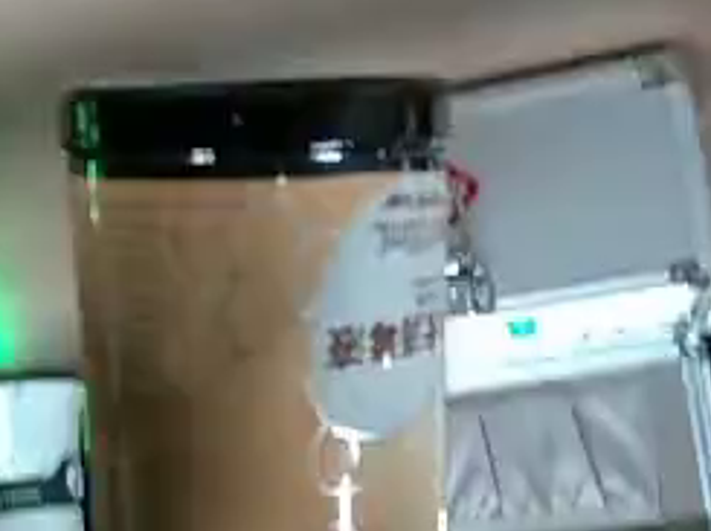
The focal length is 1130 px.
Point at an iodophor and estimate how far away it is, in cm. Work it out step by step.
Pixel: (265, 369)
Edge pixels: (86, 367), (442, 347)
Size in the image = sqrt((442 - 86)^2 + (367 - 347)^2) = 357 px
Actual size: about 3.9 cm
Distance from the camera = focal length * actual size / size in the image = 1130 * 3.9 / 357 = 12.3 cm
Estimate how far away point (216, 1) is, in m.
0.444
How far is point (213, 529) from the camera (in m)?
0.117
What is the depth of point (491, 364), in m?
0.707
